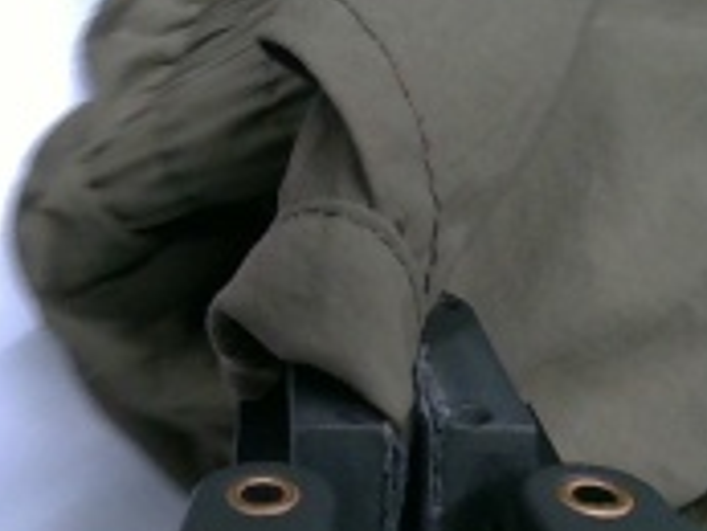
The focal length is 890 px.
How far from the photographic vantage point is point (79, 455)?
16.2cm

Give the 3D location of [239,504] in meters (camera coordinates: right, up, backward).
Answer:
(-0.009, -0.019, -0.069)

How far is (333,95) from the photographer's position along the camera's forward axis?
0.293ft

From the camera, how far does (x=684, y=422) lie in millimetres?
131

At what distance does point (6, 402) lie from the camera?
16.6 cm

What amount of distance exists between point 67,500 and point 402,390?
0.097 metres

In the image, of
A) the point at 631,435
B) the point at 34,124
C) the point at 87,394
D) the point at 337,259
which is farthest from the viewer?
the point at 34,124

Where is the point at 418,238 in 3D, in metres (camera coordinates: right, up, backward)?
(0.007, 0.003, -0.094)

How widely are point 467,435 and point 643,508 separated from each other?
1.6cm

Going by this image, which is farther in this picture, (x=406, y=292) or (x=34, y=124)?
(x=34, y=124)

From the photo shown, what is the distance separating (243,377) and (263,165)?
33mm

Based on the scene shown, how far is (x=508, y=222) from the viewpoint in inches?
5.59

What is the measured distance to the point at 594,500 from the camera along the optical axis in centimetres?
7.4

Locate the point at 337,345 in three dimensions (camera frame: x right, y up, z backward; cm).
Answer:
(-0.2, -0.8, -8.4)

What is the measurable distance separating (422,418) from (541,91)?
4.6 cm

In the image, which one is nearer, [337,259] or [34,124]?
[337,259]

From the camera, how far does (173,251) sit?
0.463 feet

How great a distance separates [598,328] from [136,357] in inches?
3.13

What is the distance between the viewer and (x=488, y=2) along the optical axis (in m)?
0.104

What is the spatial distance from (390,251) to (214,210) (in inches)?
1.78

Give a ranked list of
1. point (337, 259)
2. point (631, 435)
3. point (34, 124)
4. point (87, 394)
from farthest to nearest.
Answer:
point (34, 124) > point (87, 394) > point (631, 435) > point (337, 259)

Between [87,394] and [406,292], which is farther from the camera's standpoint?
[87,394]

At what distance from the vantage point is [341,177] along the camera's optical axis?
0.299 feet
